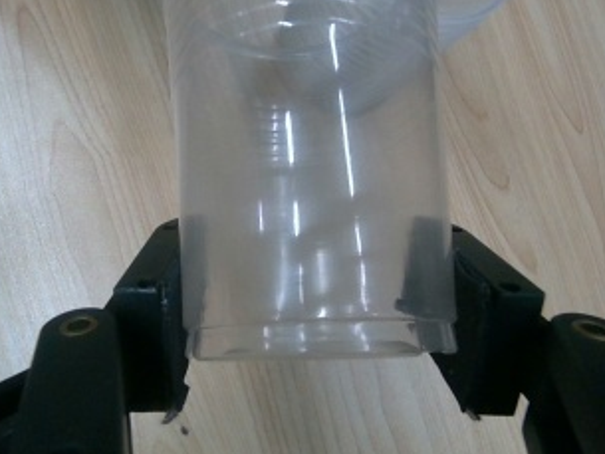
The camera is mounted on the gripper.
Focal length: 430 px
The distance between the lens and the spot at pixel (524, 173) is 26.5 cm.
The distance between the lens and the spot at pixel (143, 16) is 21.1 cm.
From the camera's viewpoint, the farther of the spot at pixel (16, 165) and the spot at pixel (116, 347) is the spot at pixel (16, 165).
The distance from the camera to the spot at pixel (72, 359) is 5.7 cm.
The camera depth at the spot at pixel (12, 100) is 19.1 cm.
The Euclidean distance from the spot at pixel (524, 173) to the spot at pixel (116, 347) measures 26.3 cm.
